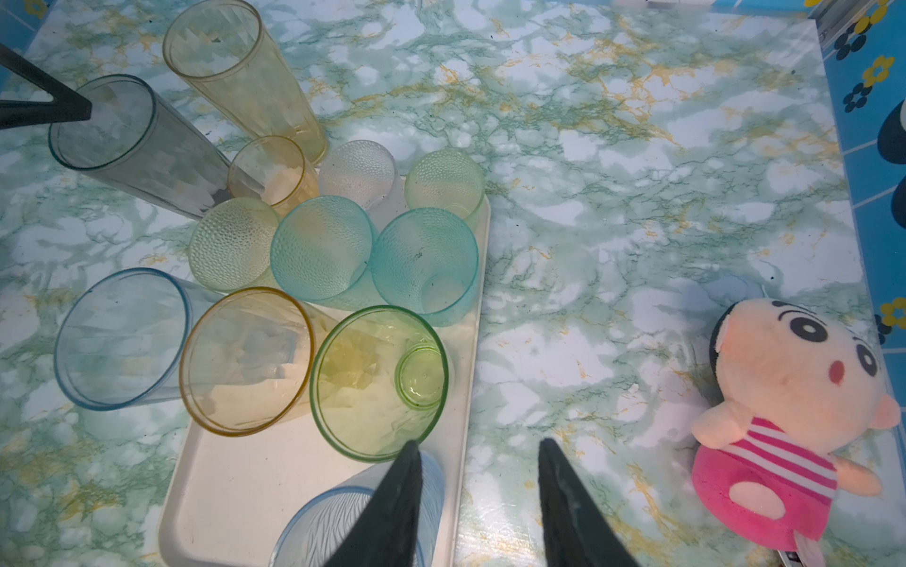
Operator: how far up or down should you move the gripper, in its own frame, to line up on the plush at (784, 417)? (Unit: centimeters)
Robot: down: 11.0 cm
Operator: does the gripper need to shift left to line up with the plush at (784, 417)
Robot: no
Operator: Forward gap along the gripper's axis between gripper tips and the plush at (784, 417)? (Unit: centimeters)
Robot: 10.3 cm
